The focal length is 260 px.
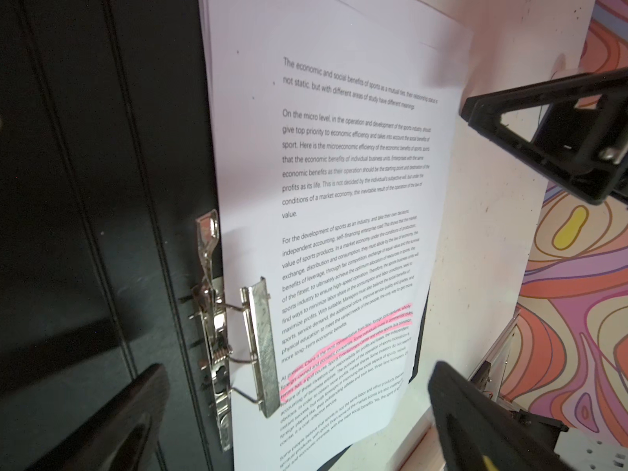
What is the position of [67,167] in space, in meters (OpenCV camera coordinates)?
(-0.076, -0.020, 0.075)

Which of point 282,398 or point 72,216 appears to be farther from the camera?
point 282,398

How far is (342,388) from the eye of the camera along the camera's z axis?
0.21 m

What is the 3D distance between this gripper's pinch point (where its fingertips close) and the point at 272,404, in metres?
0.08

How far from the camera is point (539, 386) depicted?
71.8cm

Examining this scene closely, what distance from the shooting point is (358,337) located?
211 millimetres

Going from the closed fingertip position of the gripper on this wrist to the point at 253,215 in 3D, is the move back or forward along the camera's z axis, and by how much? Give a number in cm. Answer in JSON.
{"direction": "forward", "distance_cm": 2.8}

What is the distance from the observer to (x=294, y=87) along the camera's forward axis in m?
0.12

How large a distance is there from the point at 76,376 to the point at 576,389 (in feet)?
3.09

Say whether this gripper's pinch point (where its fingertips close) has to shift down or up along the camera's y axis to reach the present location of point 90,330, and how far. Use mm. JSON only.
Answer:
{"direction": "up", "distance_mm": 18}

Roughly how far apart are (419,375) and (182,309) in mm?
319

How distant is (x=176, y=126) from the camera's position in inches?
3.63

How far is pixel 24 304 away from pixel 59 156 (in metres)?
0.04

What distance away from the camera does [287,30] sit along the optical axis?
4.39 inches

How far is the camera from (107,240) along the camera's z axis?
8.6 centimetres

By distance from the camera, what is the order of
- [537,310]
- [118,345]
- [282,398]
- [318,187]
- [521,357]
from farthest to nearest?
1. [521,357]
2. [537,310]
3. [282,398]
4. [318,187]
5. [118,345]

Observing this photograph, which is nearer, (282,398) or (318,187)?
(318,187)

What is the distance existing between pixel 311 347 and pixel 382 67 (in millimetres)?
167

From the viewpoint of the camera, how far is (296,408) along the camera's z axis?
0.18 m

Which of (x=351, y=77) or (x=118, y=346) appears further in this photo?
(x=351, y=77)

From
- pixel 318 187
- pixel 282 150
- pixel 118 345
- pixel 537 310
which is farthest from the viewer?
pixel 537 310

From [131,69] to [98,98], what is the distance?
1.3 cm

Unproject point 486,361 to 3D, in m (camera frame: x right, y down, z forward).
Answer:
(0.350, 0.241, 0.571)

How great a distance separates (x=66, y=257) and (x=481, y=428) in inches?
5.18

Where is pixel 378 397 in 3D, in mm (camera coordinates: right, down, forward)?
(60, 145, 260)

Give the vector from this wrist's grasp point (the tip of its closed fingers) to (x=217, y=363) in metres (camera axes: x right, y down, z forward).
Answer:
(-0.040, 0.010, 0.034)

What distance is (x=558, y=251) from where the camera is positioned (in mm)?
618
